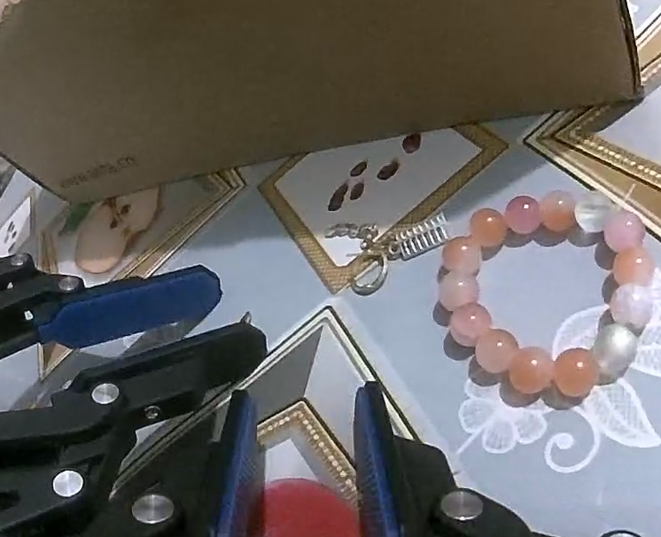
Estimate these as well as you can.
* **range to the spot at pixel (561,93):** 5.5 in
* **the spot at pixel (211,91) z distance from camera:** 7.0 in
* **farther from viewpoint the spot at pixel (588,98) vs the spot at pixel (158,89):** the spot at pixel (158,89)
